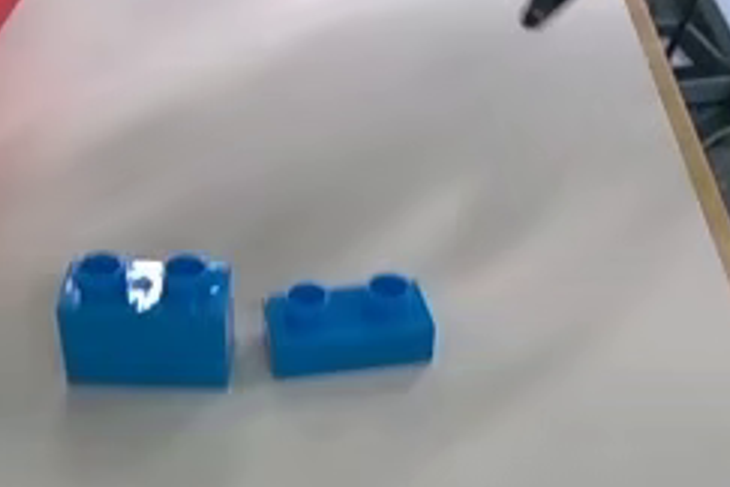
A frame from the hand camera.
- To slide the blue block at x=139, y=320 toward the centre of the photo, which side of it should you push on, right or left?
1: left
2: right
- 1
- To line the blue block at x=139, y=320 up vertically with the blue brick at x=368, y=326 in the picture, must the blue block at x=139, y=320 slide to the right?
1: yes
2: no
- 1
